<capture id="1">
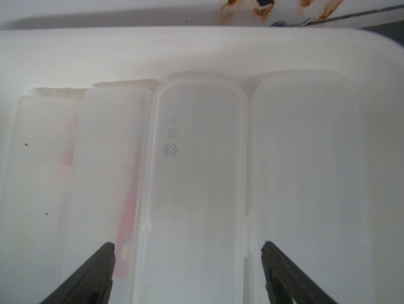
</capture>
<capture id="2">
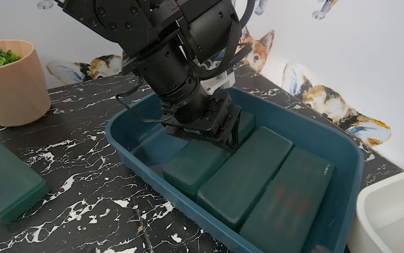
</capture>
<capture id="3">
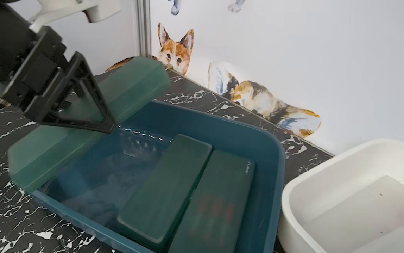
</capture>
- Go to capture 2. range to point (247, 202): 11.5 inches
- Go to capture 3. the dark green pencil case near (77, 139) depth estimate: 8.5 inches
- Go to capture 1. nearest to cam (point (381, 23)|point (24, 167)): point (24, 167)
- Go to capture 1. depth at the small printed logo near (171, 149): 4.9 inches
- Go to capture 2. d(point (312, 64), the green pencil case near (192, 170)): 16.5 inches
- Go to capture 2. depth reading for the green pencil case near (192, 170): 12.4 inches
